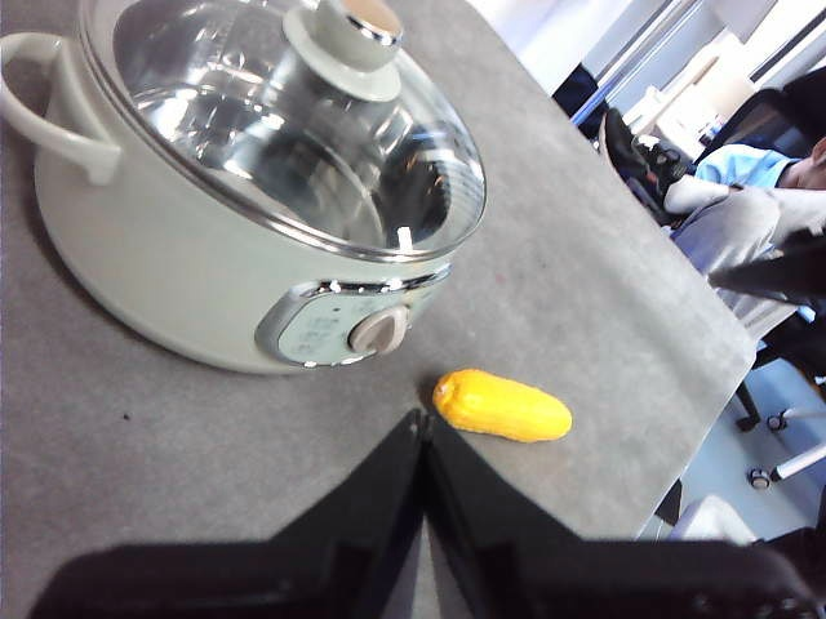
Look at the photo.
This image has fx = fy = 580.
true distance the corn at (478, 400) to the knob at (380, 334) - 121 millimetres
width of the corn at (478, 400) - 42 millimetres
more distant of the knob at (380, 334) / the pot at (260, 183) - the pot
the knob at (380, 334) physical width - 35 millimetres
